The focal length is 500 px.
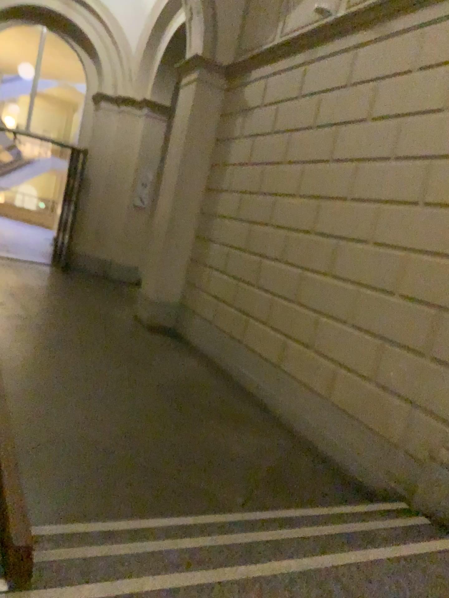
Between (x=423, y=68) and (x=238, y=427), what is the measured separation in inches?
104

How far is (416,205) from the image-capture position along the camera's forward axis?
118 inches

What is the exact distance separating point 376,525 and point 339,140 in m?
2.67

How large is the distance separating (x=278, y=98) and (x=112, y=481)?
3580 mm

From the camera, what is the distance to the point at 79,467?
2576 mm

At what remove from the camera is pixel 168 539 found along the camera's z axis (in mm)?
1794

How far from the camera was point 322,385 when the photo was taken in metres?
3.53

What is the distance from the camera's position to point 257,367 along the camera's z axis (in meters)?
4.29

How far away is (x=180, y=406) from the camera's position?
12.3 ft

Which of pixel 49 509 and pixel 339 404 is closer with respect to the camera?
pixel 49 509

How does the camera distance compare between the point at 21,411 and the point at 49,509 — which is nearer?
the point at 49,509

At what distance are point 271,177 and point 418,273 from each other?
1995mm

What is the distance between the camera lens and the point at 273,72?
15.5 ft

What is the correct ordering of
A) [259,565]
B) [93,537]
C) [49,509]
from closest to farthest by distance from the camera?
1. [259,565]
2. [93,537]
3. [49,509]

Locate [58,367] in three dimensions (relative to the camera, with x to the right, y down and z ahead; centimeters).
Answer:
(-131, 59, 400)

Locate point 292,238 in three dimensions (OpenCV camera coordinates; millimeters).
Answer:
(558, -441, 4090)

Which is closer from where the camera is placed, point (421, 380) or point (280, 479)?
point (421, 380)

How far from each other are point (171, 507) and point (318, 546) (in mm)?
744

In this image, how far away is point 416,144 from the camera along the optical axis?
9.97ft

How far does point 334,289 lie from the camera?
3551 millimetres

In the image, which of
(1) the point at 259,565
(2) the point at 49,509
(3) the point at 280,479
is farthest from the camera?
(3) the point at 280,479

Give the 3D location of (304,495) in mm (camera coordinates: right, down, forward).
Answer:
(447, 1131, 2801)

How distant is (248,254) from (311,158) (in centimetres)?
110
